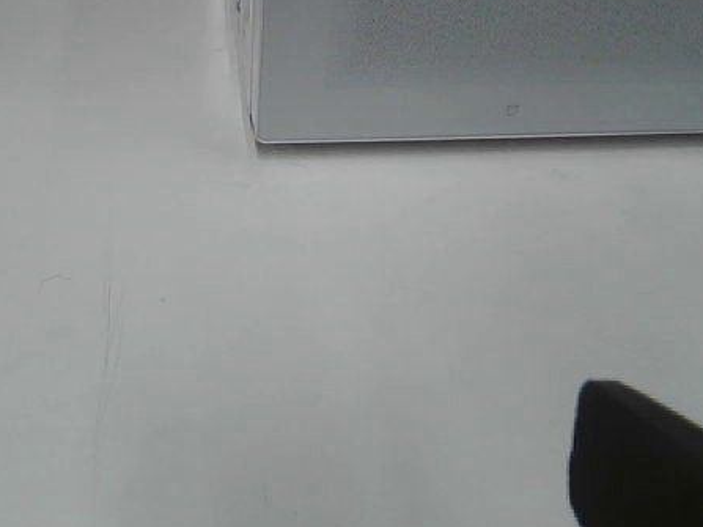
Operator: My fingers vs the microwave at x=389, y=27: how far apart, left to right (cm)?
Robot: 8 to the right
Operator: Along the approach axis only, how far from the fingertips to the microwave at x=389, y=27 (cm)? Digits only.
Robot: 38
